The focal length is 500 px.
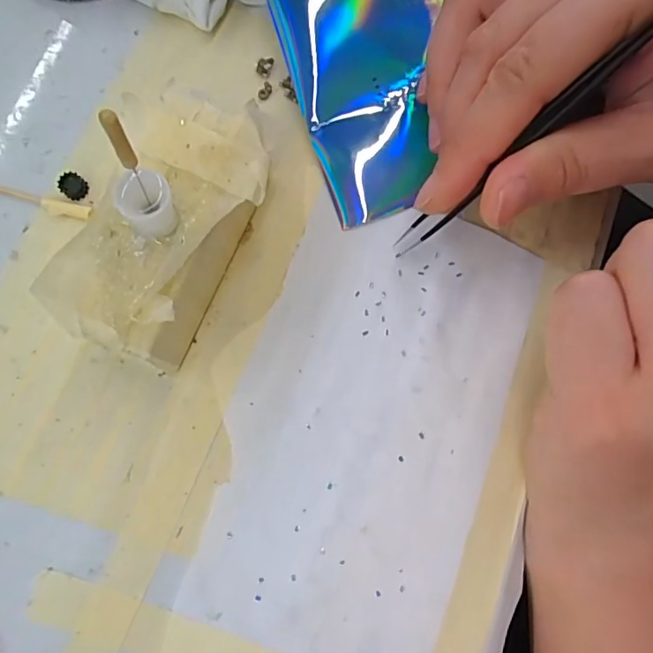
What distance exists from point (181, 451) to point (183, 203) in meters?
0.080

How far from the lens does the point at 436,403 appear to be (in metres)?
0.170

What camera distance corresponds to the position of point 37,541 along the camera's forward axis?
158 millimetres

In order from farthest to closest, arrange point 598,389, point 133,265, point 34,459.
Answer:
point 34,459, point 133,265, point 598,389

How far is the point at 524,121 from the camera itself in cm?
13.7

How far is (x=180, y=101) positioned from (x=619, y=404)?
0.148 metres

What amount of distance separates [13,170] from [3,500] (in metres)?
0.115

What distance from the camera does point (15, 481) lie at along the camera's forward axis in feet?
0.531

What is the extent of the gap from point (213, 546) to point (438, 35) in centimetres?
17.7

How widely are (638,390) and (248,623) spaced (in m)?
0.129

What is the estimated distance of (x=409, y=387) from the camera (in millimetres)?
171

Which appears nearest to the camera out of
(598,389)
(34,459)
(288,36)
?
(598,389)

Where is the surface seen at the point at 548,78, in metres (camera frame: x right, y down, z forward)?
(0.058, -0.065, 0.130)

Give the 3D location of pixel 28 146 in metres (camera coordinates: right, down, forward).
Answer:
(-0.110, -0.066, 0.184)

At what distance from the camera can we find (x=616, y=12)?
122 mm

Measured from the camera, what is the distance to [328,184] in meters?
0.184

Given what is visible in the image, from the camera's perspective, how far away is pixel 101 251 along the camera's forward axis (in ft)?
0.468

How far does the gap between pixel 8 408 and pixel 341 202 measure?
0.134 m

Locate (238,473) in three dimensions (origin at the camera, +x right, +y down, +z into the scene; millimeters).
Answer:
(-29, 48, 164)

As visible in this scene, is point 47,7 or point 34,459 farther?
point 47,7

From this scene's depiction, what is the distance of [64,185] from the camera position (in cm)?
17.7

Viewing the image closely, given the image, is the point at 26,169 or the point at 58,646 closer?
the point at 58,646

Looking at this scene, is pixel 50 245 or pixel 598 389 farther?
pixel 50 245
